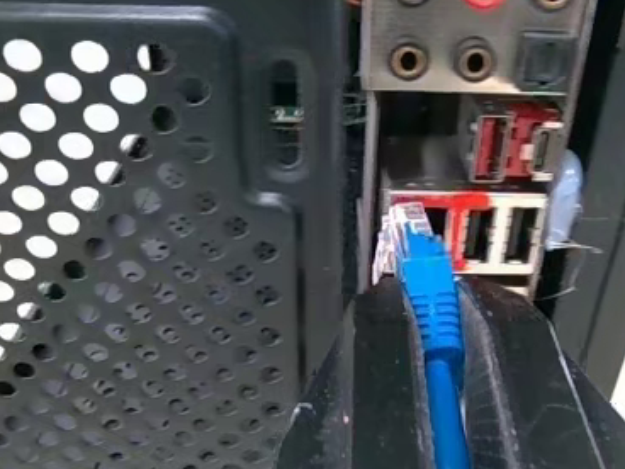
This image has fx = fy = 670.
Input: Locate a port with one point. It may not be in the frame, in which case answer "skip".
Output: (457, 233)
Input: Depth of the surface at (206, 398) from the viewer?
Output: Around 156 millimetres.
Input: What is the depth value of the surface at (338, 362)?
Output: 73 millimetres.
